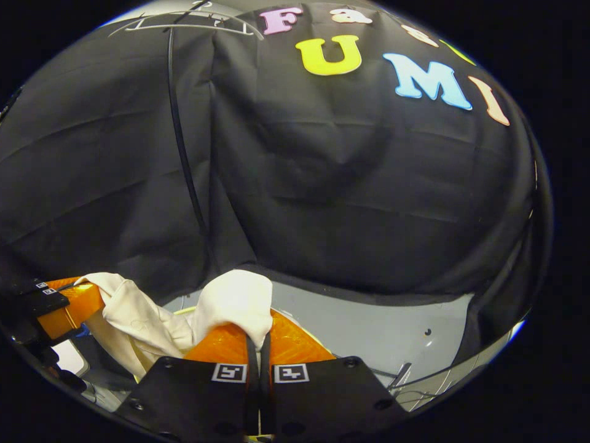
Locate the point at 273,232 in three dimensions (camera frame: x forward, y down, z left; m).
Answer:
(0.963, 0.064, 0.107)

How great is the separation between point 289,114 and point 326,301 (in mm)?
1008

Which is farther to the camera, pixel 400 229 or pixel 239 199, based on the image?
pixel 239 199

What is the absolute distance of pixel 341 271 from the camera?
950mm

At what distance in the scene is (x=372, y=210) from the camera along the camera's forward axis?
0.780 metres

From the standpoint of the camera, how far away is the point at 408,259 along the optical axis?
0.796 meters

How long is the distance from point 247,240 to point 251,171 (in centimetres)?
41.5

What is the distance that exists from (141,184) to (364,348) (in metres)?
1.321

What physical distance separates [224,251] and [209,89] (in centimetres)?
106.1

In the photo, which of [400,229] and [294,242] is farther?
[294,242]

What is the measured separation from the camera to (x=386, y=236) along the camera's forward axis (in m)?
0.801

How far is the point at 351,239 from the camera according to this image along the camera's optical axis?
86.3 centimetres

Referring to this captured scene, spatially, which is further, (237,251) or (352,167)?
(237,251)

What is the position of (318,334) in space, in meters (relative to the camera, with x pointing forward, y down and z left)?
(0.753, 0.571, -0.129)

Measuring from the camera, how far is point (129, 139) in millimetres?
584

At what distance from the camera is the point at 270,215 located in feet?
3.041

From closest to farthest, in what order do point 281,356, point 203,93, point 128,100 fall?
point 281,356 < point 128,100 < point 203,93

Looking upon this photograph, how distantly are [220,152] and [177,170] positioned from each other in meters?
0.240

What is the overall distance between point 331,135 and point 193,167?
66.3cm

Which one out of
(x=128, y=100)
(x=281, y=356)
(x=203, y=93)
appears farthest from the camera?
(x=203, y=93)

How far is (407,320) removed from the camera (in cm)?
74.5

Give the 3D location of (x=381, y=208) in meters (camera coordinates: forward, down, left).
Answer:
(0.763, -0.063, -0.365)

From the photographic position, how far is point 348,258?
905mm
